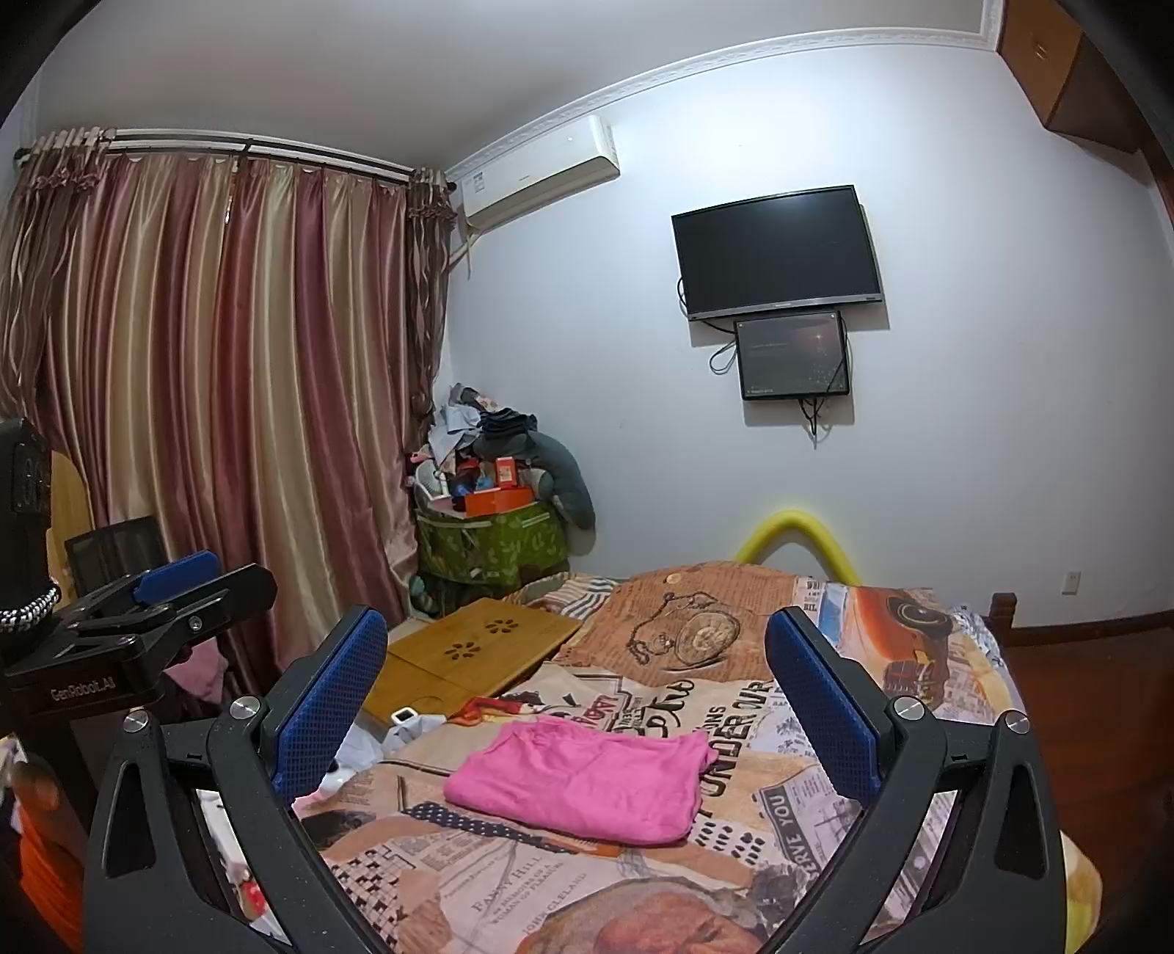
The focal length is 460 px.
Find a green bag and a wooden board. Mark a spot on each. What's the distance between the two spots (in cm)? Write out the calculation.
Green bag: at (503, 548), depth ≈ 172.6 cm
Wooden board: at (475, 650), depth ≈ 92.8 cm
Offset in the image plane ≈ 13.1 cm
Depth offset = 172.6 - 92.8 = 79.8 cm
Total distance = √(offset in the image plane² + depth offset²) = √(13.1² + 79.8²) = 80.9 cm
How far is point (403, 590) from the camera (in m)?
1.821
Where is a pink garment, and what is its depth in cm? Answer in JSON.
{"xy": [552, 773], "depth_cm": 42.0}
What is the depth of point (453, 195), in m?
2.118
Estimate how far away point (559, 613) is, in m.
1.134
